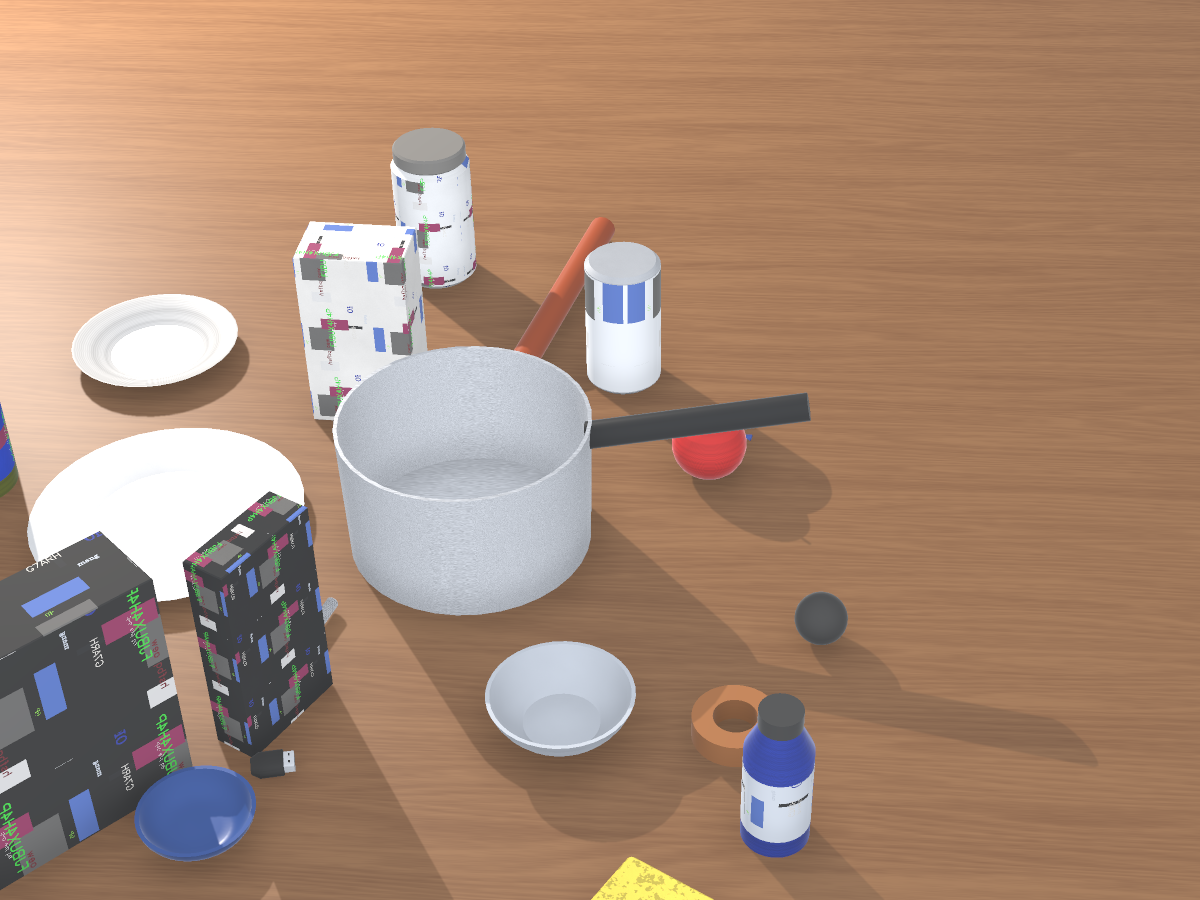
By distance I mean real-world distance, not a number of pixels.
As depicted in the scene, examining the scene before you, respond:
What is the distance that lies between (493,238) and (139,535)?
0.53 m

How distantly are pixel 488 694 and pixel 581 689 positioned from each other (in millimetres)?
76

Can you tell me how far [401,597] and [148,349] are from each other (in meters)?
0.43

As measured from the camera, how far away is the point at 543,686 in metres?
1.40

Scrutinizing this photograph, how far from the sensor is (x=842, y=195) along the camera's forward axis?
1.96 metres

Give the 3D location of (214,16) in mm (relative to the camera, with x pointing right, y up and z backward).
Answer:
(-467, 526, -2326)

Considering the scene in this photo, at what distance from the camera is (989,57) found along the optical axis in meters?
2.20

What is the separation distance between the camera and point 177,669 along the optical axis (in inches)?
56.39

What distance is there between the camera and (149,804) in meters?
1.31

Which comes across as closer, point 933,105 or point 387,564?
point 387,564

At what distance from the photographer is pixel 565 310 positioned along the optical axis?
1776 mm

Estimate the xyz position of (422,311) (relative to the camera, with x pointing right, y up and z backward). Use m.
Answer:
(-0.153, 0.120, -1.655)

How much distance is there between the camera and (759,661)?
1.43m

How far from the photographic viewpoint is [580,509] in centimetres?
148.3

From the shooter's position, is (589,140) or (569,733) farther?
(589,140)

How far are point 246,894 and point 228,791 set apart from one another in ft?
0.28
